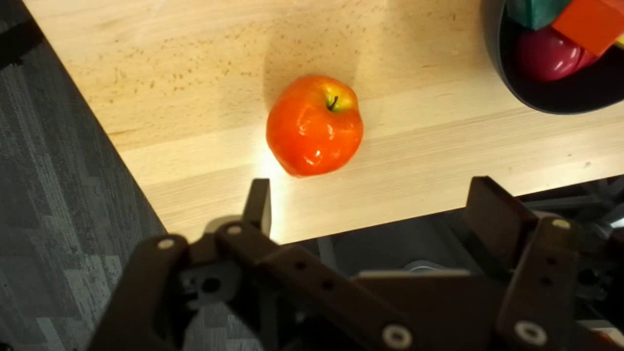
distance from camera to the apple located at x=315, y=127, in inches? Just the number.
9.9
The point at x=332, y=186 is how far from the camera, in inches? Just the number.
15.1
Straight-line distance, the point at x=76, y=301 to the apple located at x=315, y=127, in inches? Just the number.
80.3
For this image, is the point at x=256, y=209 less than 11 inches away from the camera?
yes
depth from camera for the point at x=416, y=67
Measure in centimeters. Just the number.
31.0
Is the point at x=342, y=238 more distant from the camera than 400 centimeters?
no
